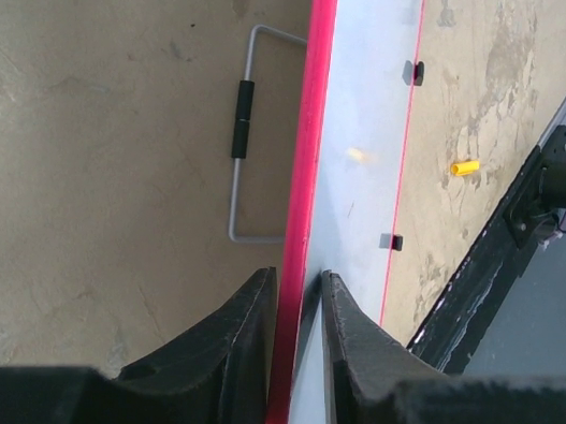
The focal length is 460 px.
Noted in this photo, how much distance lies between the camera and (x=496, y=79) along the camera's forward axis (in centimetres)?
52.8

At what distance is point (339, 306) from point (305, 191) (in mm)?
29

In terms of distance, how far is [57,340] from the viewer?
10.68 inches

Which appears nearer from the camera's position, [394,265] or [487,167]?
[394,265]

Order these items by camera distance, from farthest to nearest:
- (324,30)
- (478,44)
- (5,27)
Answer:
(478,44), (5,27), (324,30)

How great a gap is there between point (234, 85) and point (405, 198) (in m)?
0.215

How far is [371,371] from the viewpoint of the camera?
2.86 inches

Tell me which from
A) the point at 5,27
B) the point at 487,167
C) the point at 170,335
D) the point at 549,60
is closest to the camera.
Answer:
the point at 5,27

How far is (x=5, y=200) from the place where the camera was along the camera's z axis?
0.247 m

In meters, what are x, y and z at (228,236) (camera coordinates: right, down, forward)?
(-0.038, 0.017, 0.331)

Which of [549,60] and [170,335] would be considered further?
[549,60]

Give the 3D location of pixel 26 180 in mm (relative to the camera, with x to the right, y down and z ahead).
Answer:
(-133, -16, 252)

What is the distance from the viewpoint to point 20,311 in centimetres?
25.8

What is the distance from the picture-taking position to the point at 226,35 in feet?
1.014

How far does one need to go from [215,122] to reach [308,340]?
21.0 centimetres

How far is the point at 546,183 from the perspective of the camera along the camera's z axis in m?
0.594

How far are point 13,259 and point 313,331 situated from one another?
189 mm

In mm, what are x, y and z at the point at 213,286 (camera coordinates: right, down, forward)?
(-48, 52, 328)

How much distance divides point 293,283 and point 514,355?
652 mm

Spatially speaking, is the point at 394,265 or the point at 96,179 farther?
the point at 394,265

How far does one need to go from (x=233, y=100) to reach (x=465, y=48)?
0.299 metres

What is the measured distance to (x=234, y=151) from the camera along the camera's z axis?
323mm

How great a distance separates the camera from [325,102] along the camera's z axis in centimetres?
11.7
